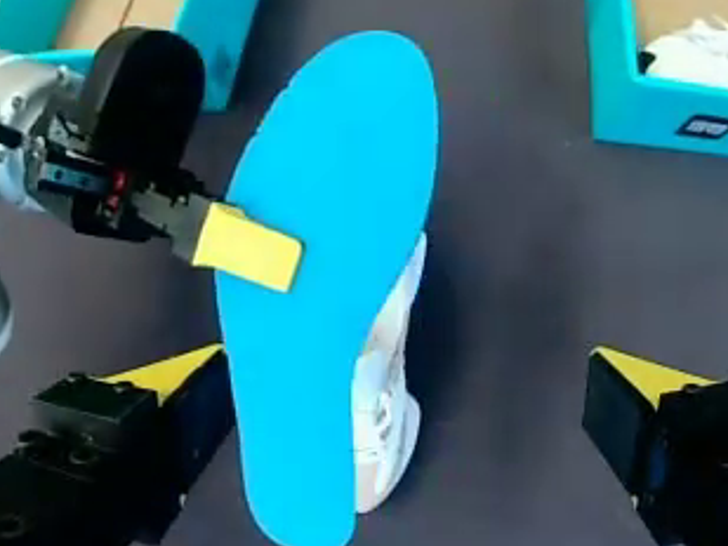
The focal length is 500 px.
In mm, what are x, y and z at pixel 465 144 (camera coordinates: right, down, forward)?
(103, -130, 487)

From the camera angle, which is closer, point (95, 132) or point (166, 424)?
point (166, 424)

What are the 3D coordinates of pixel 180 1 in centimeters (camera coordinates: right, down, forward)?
(-26.0, -35.3, 56.5)

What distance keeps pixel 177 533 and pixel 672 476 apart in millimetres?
591

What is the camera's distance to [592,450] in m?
0.439

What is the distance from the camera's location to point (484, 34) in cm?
49.3

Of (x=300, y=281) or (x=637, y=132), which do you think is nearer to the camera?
(x=300, y=281)

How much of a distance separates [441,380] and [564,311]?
136 millimetres

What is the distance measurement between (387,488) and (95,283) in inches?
16.19

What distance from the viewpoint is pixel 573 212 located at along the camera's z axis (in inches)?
18.18

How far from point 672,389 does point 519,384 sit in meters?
0.393

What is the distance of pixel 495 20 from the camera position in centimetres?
49.2

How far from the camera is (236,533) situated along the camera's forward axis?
1.634 ft

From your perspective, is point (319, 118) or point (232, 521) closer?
point (319, 118)

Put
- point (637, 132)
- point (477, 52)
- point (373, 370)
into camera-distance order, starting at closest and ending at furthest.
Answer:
1. point (373, 370)
2. point (637, 132)
3. point (477, 52)

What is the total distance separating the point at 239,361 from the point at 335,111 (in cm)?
11.8

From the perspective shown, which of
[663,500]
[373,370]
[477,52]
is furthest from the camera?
[477,52]

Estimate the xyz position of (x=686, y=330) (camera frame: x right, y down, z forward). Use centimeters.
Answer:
(32.3, 7.4, 42.9)

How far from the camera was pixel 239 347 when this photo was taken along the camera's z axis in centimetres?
21.6

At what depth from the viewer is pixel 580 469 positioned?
43.9cm

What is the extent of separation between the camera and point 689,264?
0.433 m

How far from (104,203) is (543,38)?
47.7cm

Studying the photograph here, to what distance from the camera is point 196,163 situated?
1.772ft
